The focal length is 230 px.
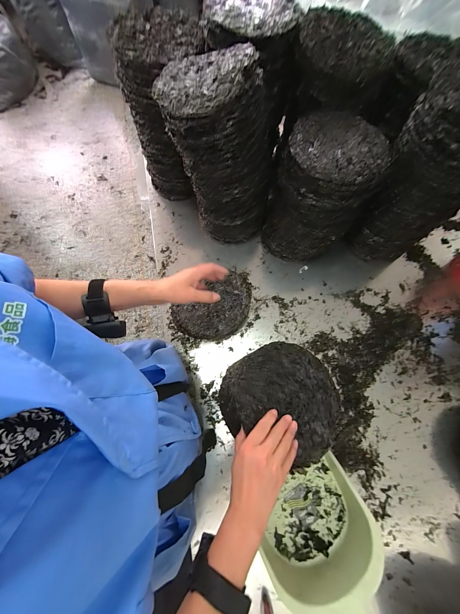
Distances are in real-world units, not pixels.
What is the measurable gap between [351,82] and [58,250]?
79.34 inches

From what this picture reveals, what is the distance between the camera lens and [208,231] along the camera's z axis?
0.739 meters

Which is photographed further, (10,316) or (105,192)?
(105,192)

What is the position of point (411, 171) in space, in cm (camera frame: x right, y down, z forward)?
(36.0, -27.0, 45.2)

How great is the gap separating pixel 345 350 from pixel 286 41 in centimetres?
68.9

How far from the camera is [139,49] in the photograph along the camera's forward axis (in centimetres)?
49.3

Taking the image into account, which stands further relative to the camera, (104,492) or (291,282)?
(291,282)

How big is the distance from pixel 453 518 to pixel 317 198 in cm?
71.6

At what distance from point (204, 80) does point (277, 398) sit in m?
0.583

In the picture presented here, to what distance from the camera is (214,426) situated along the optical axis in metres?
0.546

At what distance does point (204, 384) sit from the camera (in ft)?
1.907

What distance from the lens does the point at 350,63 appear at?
46.2cm

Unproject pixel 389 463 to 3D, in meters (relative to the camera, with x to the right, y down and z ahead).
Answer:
(0.358, 0.350, 0.510)

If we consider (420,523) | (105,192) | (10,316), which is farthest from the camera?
(105,192)

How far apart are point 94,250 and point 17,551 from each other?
6.261 feet

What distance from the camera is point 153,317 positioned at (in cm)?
142.9

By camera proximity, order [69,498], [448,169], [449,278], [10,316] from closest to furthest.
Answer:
[69,498] < [10,316] < [448,169] < [449,278]

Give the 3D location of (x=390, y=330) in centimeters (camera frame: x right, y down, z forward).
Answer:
(42.5, 6.2, 60.3)

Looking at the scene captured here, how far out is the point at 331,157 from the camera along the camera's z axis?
0.444 m

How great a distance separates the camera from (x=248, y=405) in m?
0.366

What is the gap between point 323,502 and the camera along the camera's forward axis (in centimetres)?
48.5

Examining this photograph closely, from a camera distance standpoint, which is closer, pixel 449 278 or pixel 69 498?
pixel 69 498

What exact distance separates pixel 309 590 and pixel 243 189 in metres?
0.799
